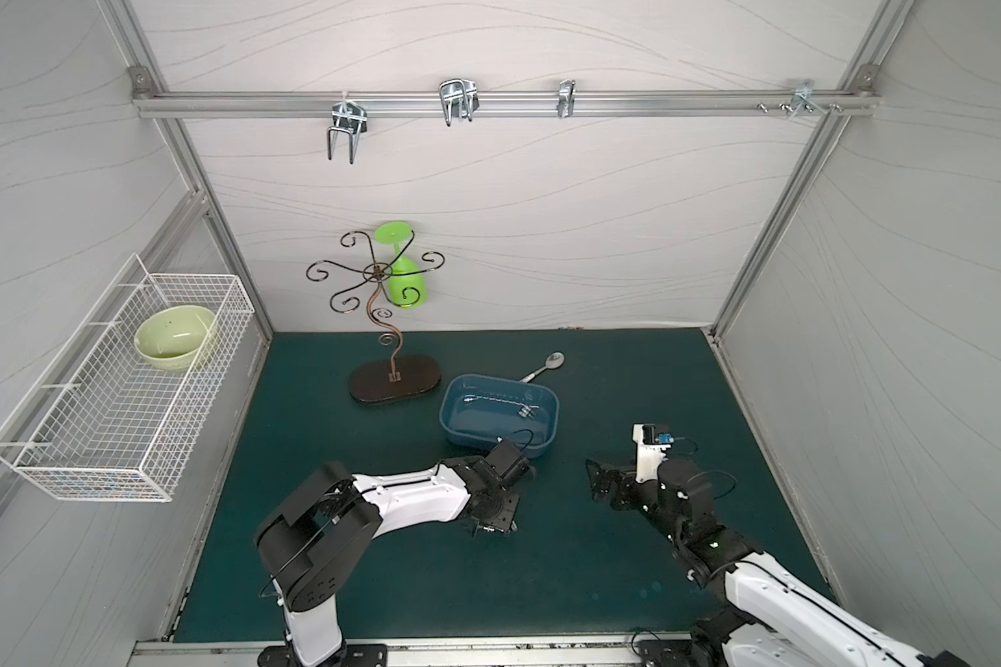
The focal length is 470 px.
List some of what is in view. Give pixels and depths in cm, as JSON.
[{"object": "dark metal scroll cup stand", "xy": [376, 385], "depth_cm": 109.3}, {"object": "green plastic goblet", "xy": [406, 288], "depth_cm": 84.6}, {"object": "blue plastic storage box", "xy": [473, 409], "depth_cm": 110.5}, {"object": "metal spoon", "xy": [555, 359], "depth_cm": 116.2}]
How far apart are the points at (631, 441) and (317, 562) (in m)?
0.516
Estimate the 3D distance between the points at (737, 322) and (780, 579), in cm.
82.7
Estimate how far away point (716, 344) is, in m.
1.264
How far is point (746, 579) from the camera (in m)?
0.563
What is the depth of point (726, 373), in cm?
118.3
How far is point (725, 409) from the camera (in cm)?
111.2
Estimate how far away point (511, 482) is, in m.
0.738
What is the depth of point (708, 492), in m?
0.624
